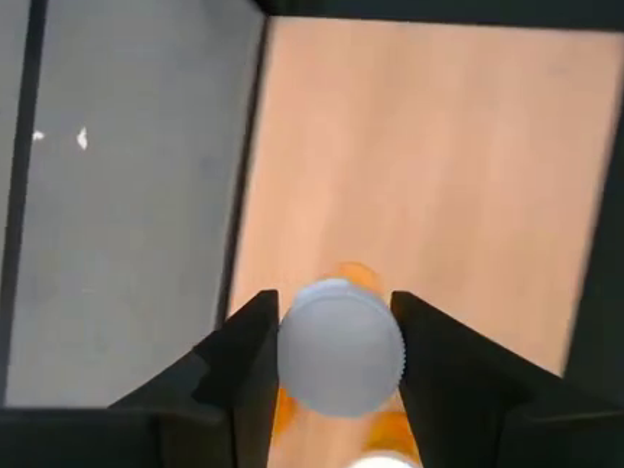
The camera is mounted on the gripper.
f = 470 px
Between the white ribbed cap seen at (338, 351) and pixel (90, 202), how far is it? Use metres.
Roughly 1.488 m.
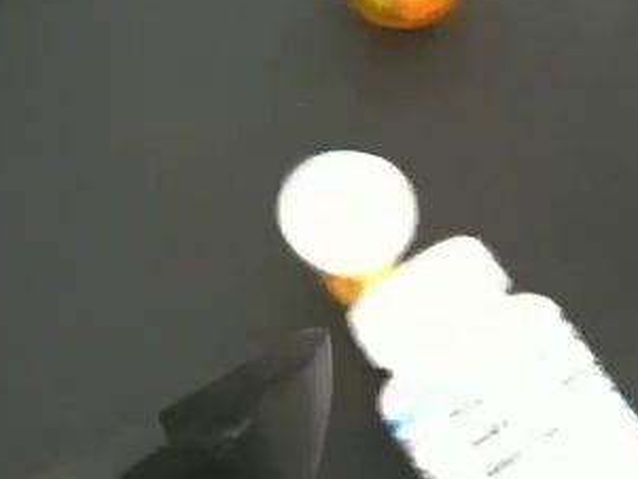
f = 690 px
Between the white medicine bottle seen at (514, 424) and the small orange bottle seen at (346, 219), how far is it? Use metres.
Roughly 0.058 m.
